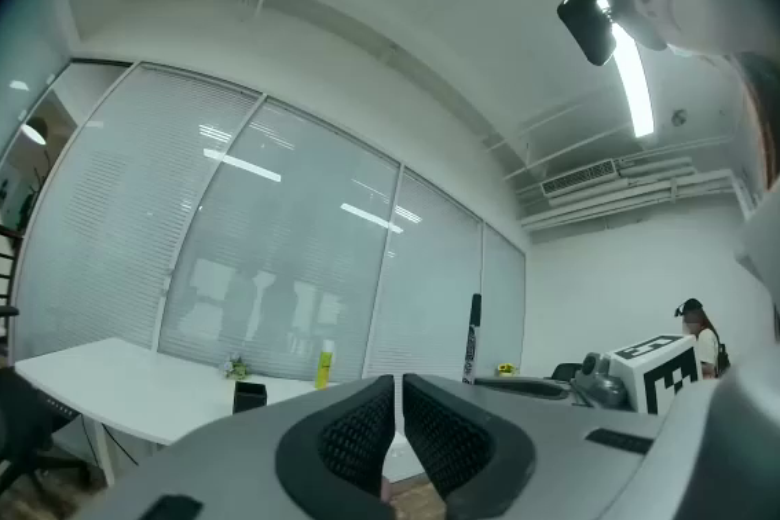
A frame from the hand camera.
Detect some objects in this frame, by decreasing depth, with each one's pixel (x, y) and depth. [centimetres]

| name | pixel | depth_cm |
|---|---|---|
| yellow-green bottle | [325, 359] | 93.9 |
| small potted plant | [233, 367] | 71.5 |

